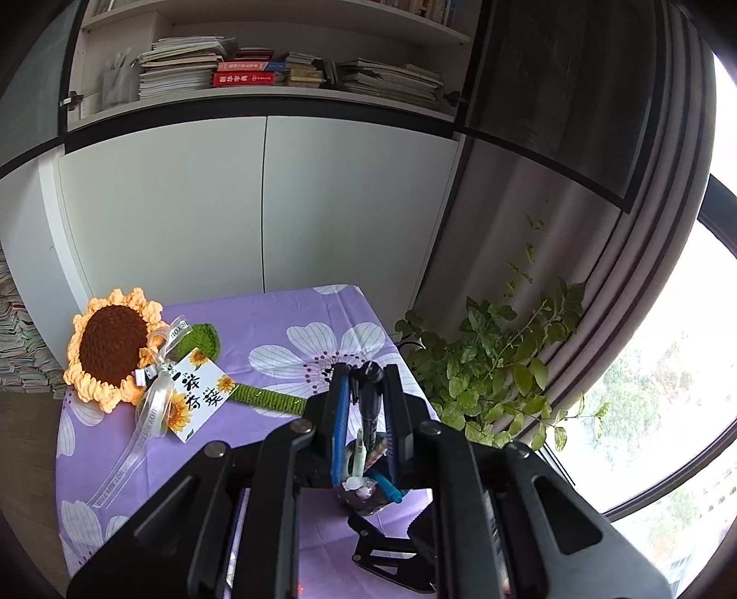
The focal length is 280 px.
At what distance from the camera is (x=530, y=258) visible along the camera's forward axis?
0.476 meters

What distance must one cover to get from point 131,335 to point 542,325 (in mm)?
807

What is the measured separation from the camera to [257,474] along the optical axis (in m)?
0.055

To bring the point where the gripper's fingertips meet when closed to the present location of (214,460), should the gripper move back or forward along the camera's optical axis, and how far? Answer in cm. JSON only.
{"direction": "back", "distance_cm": 7.2}

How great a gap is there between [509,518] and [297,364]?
38.4 cm

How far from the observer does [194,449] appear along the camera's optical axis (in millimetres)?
261

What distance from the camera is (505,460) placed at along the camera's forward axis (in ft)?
0.200

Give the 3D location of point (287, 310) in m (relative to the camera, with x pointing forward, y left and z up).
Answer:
(0.487, 0.146, -0.016)

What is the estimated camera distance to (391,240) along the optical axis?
827mm

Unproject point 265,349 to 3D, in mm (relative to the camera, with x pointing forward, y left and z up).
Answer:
(410, 160, -74)

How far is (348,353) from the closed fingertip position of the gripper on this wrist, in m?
0.314

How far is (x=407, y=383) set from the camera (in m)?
0.410

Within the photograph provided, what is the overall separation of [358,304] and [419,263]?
18.60 inches

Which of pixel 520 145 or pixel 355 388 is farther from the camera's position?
pixel 520 145

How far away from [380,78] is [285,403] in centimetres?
79.6

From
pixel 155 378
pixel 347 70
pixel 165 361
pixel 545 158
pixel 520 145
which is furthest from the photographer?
pixel 347 70

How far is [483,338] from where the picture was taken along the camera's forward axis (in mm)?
546

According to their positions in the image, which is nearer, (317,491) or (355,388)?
(355,388)

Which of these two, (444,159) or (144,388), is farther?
(444,159)

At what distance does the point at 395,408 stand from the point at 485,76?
848 mm

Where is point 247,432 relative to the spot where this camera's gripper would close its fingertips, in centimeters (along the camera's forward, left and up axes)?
(17.1, 15.3, -13.0)

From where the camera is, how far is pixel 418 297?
1105mm

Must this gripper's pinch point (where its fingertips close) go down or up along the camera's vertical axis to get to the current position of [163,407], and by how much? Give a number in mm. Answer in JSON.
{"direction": "down", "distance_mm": 90}

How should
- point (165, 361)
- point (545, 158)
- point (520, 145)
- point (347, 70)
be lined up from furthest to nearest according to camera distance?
point (347, 70), point (520, 145), point (545, 158), point (165, 361)

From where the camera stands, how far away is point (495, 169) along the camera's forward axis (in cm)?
68.4

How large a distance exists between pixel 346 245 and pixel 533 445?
0.714m

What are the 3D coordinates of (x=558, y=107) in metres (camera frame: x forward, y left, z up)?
(0.408, -0.417, 0.428)
